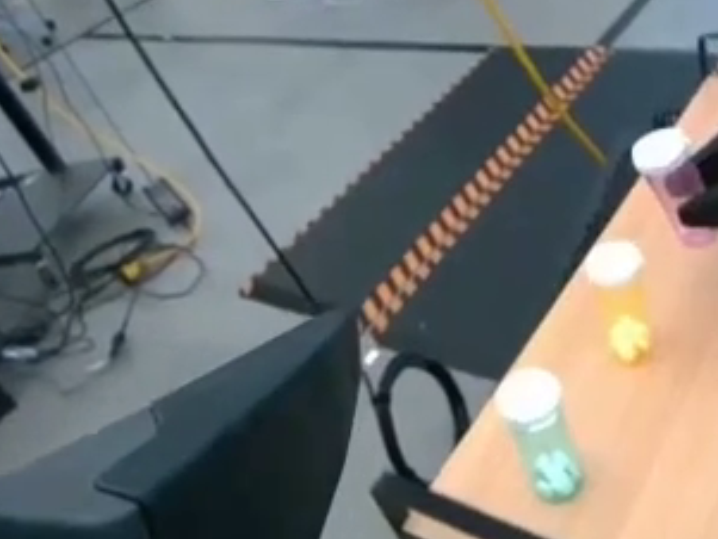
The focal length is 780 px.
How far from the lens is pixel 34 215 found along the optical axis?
116.34 inches

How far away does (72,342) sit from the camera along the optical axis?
8.114 feet

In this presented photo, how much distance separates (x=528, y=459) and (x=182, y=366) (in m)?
1.959

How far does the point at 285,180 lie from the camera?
279.9 cm

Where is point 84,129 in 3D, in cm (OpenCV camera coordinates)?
(-112.1, -59.4, 351.2)

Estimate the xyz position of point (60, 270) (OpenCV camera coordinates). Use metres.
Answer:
(-0.925, -0.003, 2.713)

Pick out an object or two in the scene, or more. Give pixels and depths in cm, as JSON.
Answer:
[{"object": "yellow bottle", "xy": [619, 304], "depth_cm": 35.0}, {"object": "upright teal bottle", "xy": [542, 435], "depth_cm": 30.3}]

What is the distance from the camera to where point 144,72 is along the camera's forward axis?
4.123 meters

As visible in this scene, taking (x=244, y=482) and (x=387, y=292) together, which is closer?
(x=244, y=482)

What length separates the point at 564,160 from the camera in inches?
89.27

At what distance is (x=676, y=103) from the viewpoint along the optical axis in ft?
7.411

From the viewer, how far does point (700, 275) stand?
0.394m

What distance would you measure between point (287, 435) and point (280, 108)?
3.275 m

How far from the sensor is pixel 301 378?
9.0 centimetres

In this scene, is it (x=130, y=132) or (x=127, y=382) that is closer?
(x=127, y=382)

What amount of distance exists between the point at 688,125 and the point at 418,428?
1.242m

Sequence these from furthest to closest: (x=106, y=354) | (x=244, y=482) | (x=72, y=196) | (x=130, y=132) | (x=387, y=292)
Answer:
(x=130, y=132) → (x=72, y=196) → (x=106, y=354) → (x=387, y=292) → (x=244, y=482)

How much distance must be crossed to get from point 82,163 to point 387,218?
1.391 meters
